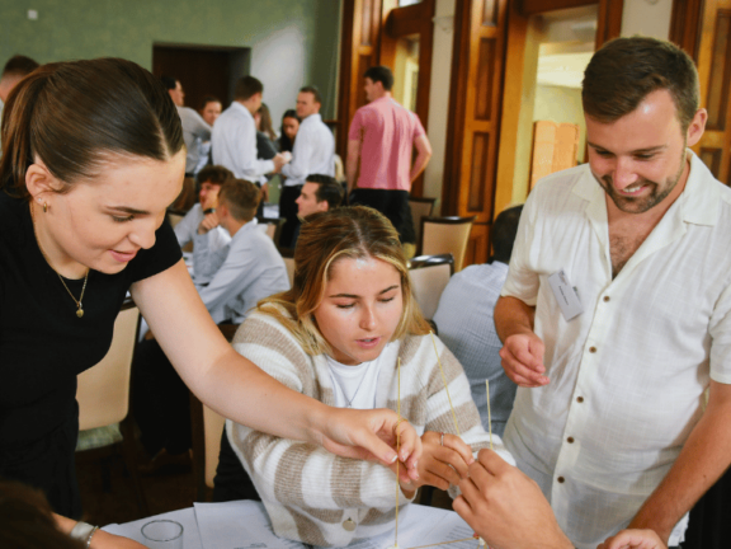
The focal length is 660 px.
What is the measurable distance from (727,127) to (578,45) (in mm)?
2273

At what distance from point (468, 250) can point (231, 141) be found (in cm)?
270

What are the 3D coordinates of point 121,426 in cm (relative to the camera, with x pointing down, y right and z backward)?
(61, -97, -259)

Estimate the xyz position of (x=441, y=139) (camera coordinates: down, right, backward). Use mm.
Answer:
(-1472, 816, -7301)

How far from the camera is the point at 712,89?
14.4ft

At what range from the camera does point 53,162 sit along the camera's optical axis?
92cm

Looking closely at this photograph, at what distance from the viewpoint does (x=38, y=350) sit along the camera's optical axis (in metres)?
1.04

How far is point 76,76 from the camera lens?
3.03ft

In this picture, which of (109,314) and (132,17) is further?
(132,17)

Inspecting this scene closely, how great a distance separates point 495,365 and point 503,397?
0.14 metres

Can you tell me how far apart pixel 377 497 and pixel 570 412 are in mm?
544

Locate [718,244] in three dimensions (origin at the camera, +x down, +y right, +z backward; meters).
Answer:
(-0.06, 0.71, -1.39)

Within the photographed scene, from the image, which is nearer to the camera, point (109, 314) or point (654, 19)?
point (109, 314)

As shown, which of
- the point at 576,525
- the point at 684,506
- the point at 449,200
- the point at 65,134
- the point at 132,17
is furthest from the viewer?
the point at 132,17

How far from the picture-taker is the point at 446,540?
130cm

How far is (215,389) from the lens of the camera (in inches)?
49.1

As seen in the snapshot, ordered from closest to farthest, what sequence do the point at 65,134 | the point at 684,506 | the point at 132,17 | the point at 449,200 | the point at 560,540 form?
the point at 65,134
the point at 560,540
the point at 684,506
the point at 449,200
the point at 132,17

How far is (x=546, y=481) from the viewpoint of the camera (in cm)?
165

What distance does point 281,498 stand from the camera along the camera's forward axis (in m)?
1.28

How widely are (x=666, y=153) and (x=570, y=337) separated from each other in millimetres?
454

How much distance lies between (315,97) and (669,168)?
5.36 m

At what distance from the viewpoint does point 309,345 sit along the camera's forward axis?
1595 millimetres

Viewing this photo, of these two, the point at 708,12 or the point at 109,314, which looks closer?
the point at 109,314
